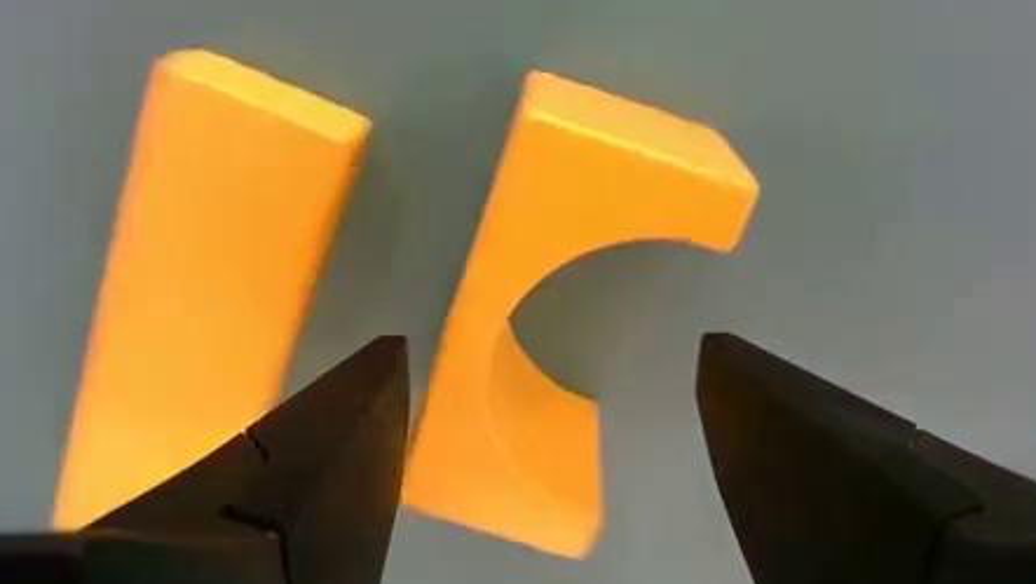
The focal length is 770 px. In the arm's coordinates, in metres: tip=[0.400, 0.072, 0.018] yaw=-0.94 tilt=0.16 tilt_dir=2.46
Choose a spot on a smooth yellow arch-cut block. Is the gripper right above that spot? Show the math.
Smooth yellow arch-cut block: at (491, 275)
Going straight down, the gripper lands at: (580, 308)
Offset right in the image: about -0.010 m
Offset up in the image: about 0.018 m
Image right, in the arm's axes = (cos(yaw), sin(yaw)) = (cos(-0.94), sin(-0.94)) = (0.590, -0.808)
Image up, in the arm's axes = (-sin(yaw), cos(yaw)) = (0.808, 0.590)
Move = offset right * image right + offset up * image up = -0.010 * (0.590, -0.808) + 0.018 * (0.808, 0.590) = (0.009, 0.019) m
New position = tip + move = (0.400, 0.072) + (0.009, 0.019) = (0.409, 0.091) m
Distance to move = sqrt(0.009^2 + 0.019^2) = 0.021 m
Lined up (within 0.02 m)? 0.021 >= 0.02, so no
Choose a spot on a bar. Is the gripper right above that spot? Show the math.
Bar: at (202, 287)
Going straight down, the gripper lands at: (580, 308)
Offset right in the image: about -0.056 m
Offset up in the image: about 0.010 m
Image right, in the arm's axes = (cos(yaw), sin(yaw)) = (cos(-0.94), sin(-0.94)) = (0.590, -0.808)
Image up, in the arm's axes = (-sin(yaw), cos(yaw)) = (0.808, 0.590)
Move = offset right * image right + offset up * image up = -0.056 * (0.590, -0.808) + 0.010 * (0.808, 0.590) = (-0.025, 0.051) m
New position = tip + move = (0.400, 0.072) + (-0.025, 0.051) = (0.375, 0.123) m
Distance to move = sqrt((-0.025)^2 + 0.051^2) = 0.057 m
Lined up (within 0.02 m)? 0.057 >= 0.02, so no
